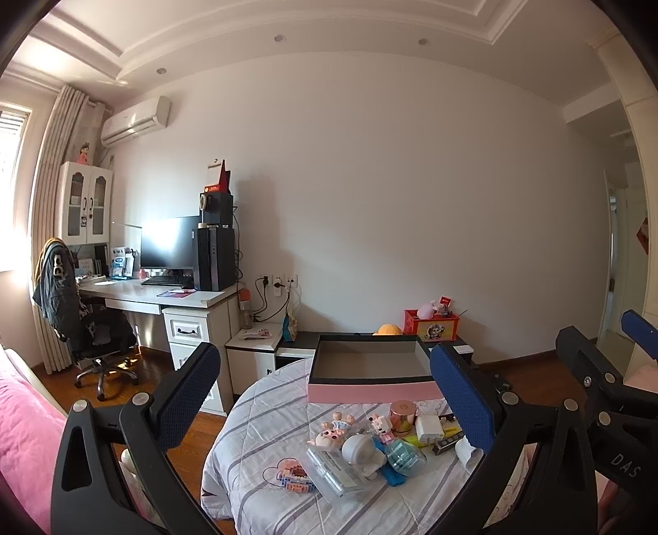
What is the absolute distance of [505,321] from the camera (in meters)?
1.620

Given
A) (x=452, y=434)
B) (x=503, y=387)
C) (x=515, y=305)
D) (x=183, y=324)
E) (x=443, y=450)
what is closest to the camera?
(x=443, y=450)

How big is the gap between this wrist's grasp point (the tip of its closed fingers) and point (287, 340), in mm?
1453

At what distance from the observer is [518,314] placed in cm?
160.7

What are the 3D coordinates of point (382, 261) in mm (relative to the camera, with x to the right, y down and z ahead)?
(388, -58, 1621)

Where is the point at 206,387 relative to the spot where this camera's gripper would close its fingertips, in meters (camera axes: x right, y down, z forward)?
(-0.047, 0.013, -0.042)

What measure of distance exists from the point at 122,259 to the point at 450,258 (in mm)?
2616

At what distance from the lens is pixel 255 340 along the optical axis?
4.581ft

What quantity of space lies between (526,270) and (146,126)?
3.388 metres

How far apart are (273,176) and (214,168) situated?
0.408m

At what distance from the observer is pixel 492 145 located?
148.4 cm

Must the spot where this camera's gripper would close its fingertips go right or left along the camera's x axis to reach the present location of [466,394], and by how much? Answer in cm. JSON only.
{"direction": "right", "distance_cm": 5.2}

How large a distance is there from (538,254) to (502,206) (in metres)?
0.564

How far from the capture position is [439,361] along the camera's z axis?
0.097 metres

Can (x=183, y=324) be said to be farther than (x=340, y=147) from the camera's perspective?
No

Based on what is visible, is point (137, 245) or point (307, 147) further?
point (137, 245)

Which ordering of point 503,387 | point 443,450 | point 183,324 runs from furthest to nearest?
point 503,387 > point 183,324 > point 443,450

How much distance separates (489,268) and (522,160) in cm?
101.6

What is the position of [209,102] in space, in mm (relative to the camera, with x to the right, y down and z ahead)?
(-911, -1357, 1562)

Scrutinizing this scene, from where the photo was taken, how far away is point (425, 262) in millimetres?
1608

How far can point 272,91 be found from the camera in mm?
1536

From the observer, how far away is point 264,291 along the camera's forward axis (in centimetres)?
166.1

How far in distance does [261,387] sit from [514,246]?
6.537ft

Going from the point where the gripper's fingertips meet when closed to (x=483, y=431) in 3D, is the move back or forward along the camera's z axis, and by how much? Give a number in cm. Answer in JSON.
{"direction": "back", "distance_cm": 7.3}

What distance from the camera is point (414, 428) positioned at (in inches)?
14.20

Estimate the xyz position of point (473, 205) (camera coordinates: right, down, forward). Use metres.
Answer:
(1.079, -0.468, 1.550)
